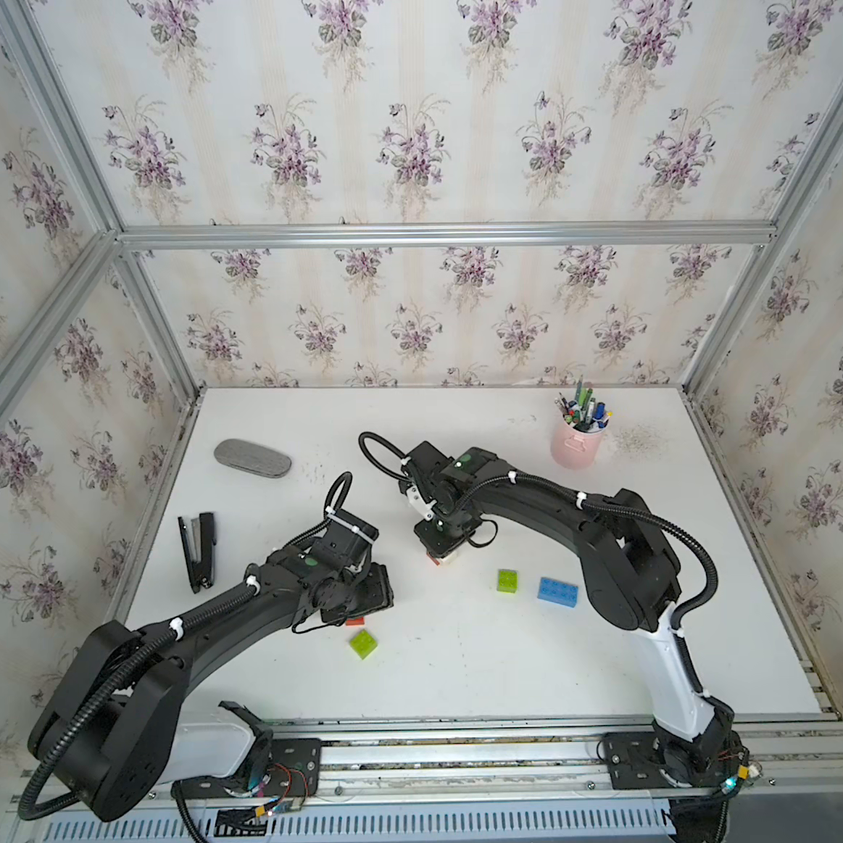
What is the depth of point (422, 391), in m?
1.237
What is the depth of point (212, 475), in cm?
106.1
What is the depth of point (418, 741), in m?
0.776
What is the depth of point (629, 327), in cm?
115.8
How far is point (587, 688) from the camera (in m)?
0.823
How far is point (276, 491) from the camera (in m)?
1.045
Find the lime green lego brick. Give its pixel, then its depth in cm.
(363, 644), 84.0 cm
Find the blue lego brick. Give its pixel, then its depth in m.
(549, 589), 0.897 m
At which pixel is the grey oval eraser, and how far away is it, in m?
(249, 456), 1.046 m
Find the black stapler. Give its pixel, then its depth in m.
(199, 532), 0.952 m
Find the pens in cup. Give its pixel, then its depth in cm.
(583, 414), 105.8 cm
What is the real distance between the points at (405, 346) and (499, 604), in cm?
58.7
